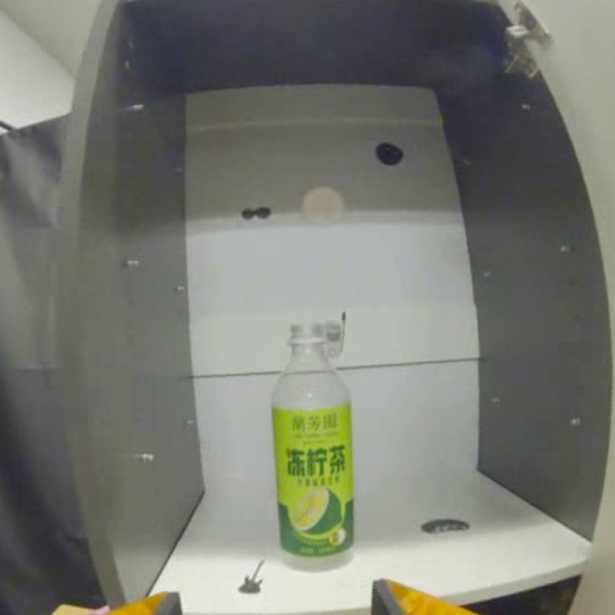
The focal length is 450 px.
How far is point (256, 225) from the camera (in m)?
0.557
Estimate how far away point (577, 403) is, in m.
0.323
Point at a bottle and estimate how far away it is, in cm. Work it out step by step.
Pixel: (313, 410)
Edges: (274, 448), (350, 443)
Span in pixels = √((350 − 274)² + (448 − 443)²) = 76 px
Real span ≈ 5.9 cm
Distance from the camera = focal length × real span / span in pixels = 450 × 5.9 / 76 = 34.9 cm
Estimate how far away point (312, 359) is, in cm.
34.9
